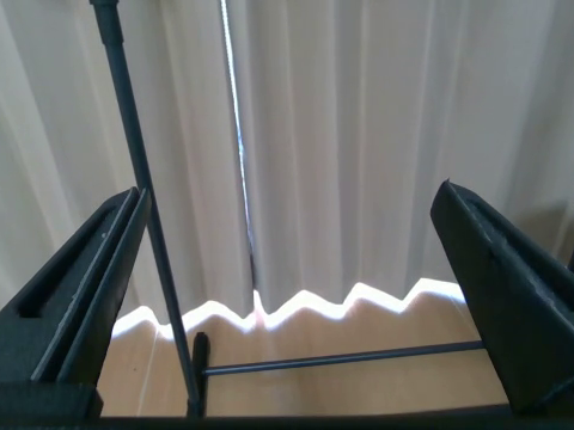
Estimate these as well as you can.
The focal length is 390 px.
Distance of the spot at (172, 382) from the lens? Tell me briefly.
The spot at (172, 382) is at a depth of 90.7 cm.
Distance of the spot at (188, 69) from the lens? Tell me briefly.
The spot at (188, 69) is at a depth of 76.6 cm.
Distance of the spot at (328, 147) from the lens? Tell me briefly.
The spot at (328, 147) is at a depth of 84.7 cm.
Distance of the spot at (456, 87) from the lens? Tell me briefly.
The spot at (456, 87) is at a depth of 83.9 cm.
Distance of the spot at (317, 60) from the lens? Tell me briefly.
The spot at (317, 60) is at a depth of 76.3 cm.
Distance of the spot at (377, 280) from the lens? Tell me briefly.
The spot at (377, 280) is at a depth of 107.2 cm.
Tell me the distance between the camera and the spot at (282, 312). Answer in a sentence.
The distance between the camera and the spot at (282, 312) comes out to 107.3 cm.
